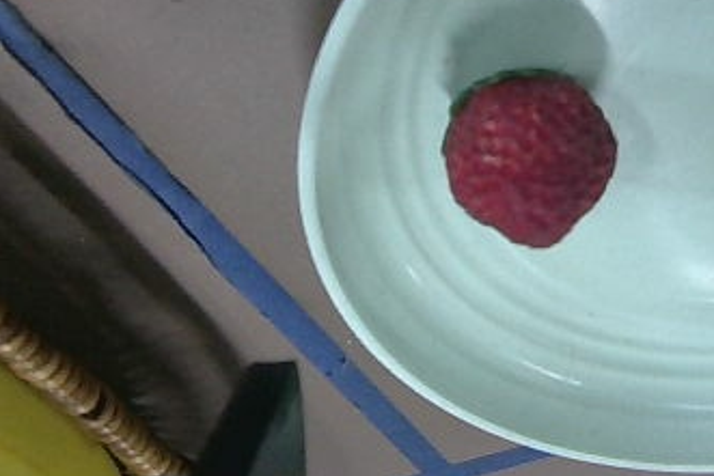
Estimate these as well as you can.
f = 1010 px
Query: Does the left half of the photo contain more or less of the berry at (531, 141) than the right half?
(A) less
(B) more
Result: A
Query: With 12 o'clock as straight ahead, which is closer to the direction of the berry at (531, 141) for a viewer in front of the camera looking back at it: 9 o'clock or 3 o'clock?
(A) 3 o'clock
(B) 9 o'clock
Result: B
